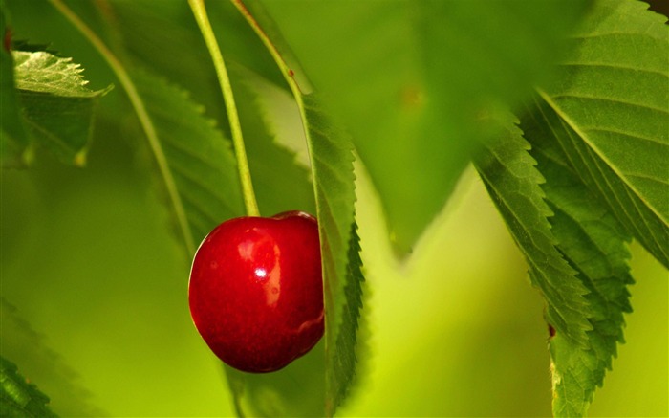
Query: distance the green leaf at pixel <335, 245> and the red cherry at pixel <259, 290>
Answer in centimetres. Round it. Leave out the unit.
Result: 4
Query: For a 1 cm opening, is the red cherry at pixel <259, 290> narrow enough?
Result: No
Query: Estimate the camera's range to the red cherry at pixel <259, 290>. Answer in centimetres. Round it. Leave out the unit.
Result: 19
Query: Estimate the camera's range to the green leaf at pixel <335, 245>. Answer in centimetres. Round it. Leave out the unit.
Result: 15
